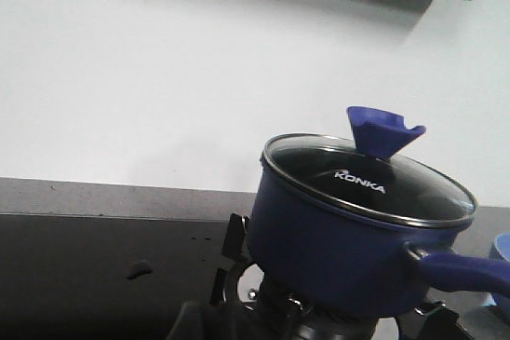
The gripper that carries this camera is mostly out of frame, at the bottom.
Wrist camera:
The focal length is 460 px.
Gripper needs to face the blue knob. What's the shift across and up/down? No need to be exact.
12 cm right and 0 cm up to line up with the blue knob.
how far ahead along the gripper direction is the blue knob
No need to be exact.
Around 23 cm to go.
